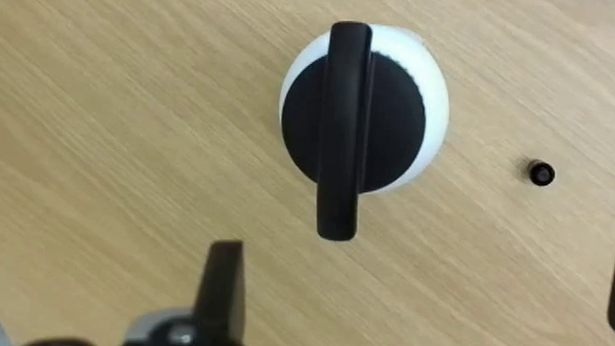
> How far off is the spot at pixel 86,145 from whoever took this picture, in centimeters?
60.9
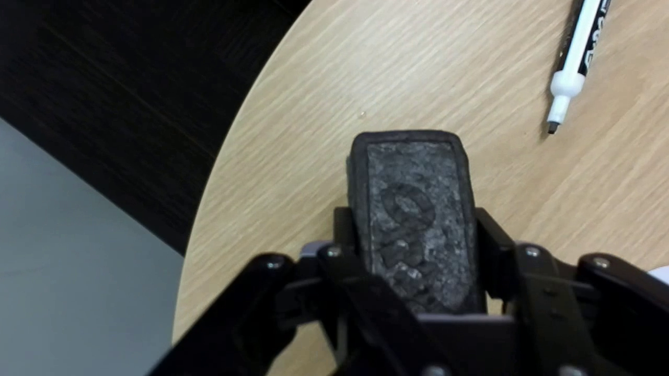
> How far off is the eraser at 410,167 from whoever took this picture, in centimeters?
16.5
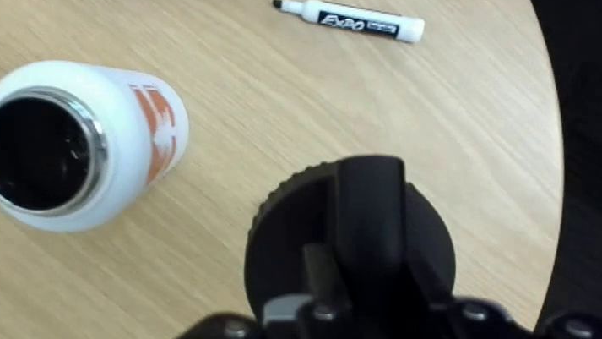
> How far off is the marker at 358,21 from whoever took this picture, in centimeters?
49.6
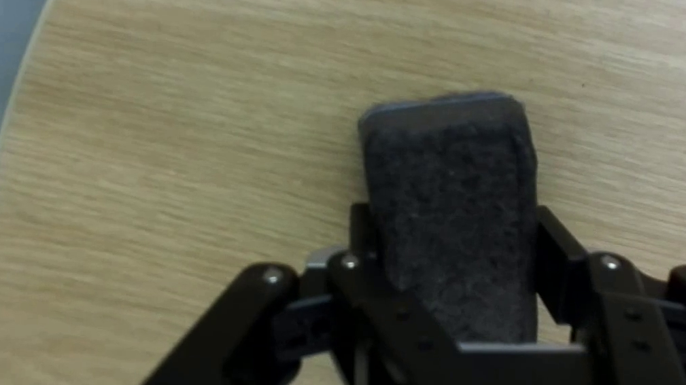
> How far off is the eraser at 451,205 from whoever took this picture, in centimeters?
14.6
